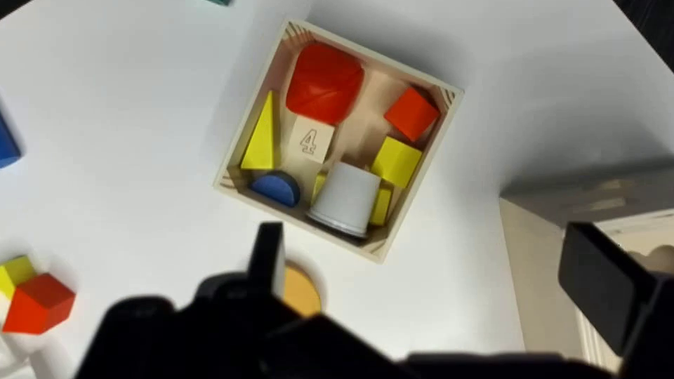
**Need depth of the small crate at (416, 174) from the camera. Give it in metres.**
0.360 m

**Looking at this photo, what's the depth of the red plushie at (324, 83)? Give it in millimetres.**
364 mm

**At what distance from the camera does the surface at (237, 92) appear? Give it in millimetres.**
414 mm

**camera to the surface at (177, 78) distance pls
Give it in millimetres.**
416 mm

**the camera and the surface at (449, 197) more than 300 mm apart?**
yes

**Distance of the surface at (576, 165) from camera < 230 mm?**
no

